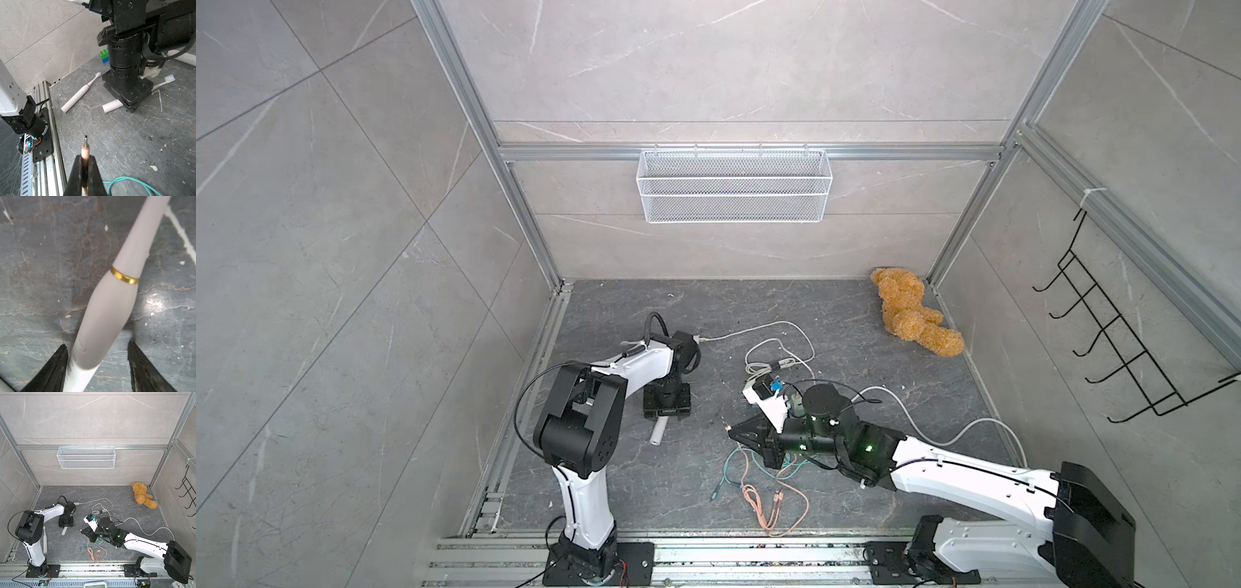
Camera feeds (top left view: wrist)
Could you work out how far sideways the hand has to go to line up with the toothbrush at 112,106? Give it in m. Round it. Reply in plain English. The sideways correction needed to align the end effector with the toothbrush at 112,106 is 0.07 m right.
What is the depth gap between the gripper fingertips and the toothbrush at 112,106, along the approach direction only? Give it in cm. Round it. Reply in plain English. To be level with the toothbrush at 112,106, the gripper must still advance 22 cm.
